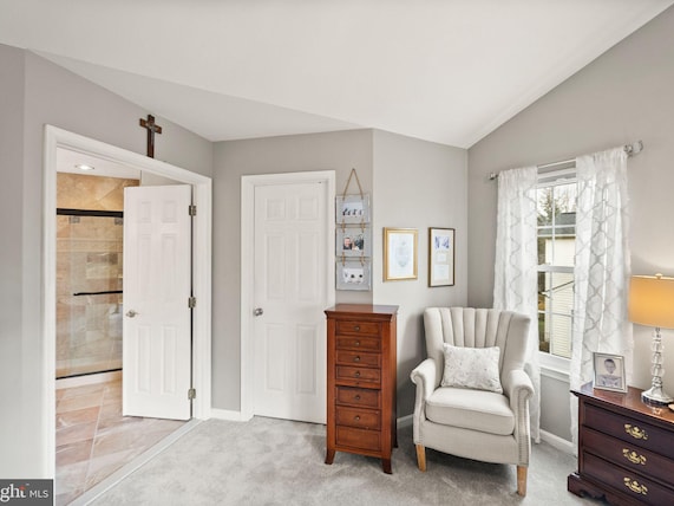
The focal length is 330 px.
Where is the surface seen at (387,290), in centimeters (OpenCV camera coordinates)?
(42, 30, 272)

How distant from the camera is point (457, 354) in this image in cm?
241

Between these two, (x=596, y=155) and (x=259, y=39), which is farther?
(x=596, y=155)

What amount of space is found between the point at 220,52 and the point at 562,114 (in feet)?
7.73

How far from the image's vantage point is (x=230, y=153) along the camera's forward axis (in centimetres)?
298

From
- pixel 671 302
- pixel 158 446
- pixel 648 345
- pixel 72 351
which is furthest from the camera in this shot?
pixel 72 351

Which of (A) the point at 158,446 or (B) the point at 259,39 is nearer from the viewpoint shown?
(B) the point at 259,39

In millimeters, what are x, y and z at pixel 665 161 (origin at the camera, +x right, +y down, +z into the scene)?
(1919, -534, 1870)

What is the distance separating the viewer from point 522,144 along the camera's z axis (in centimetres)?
266

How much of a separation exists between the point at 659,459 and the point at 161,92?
343 cm

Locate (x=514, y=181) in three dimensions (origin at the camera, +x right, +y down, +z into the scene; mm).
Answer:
(1442, -579, 2646)

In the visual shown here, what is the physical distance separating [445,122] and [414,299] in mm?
1490

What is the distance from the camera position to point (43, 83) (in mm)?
1720

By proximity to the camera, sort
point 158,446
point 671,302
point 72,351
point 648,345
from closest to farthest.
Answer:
point 671,302 → point 648,345 → point 158,446 → point 72,351

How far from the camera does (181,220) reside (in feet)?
9.57

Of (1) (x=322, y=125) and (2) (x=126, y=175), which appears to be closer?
(1) (x=322, y=125)

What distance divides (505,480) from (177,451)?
2.27 m

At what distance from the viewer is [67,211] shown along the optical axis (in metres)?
3.79

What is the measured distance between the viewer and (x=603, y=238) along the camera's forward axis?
2.10m

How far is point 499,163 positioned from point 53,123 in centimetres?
306

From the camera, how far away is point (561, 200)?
8.29 ft

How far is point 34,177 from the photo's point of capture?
5.54 ft

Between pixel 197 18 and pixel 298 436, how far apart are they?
2.77 m
